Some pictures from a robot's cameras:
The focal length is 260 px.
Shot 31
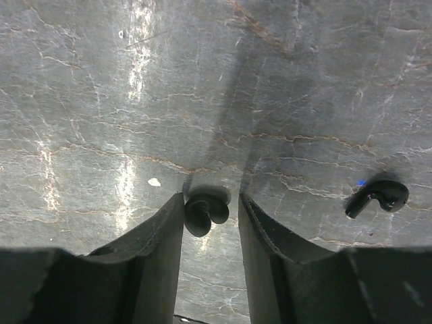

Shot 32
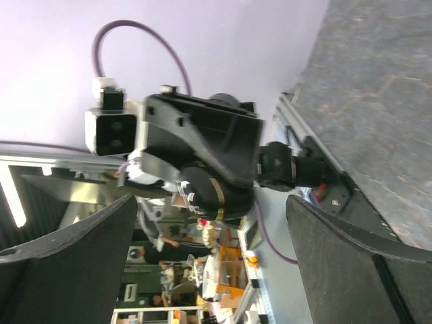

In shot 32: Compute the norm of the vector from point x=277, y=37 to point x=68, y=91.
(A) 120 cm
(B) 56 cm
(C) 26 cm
B
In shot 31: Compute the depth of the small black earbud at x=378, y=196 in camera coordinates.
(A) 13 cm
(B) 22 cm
A
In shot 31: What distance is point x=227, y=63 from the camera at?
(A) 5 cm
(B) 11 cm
B
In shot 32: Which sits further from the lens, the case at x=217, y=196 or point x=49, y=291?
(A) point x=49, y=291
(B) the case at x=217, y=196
B
